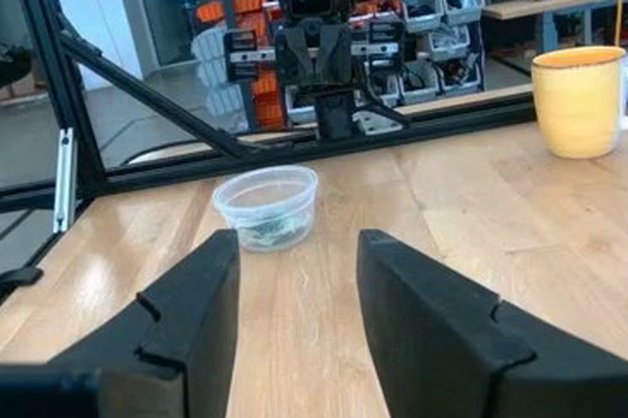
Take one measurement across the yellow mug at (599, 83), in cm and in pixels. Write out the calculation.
Physical size: about 10.7 cm
Endpoints: (595, 47), (609, 151)
Apparent size = sqrt((609 - 595)^2 + (151 - 47)^2) = 105 px
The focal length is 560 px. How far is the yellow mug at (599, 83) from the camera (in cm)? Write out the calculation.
Distance = focal length * physical size / apparent size = 560 * 10.7 / 105 = 57.1 cm
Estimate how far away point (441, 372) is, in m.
0.071
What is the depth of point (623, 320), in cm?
34.4
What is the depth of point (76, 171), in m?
0.772
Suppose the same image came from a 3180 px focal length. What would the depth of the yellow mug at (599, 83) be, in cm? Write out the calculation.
Distance = focal length * physical size / apparent size = 3180 * 10.7 / 105 = 324.1 cm
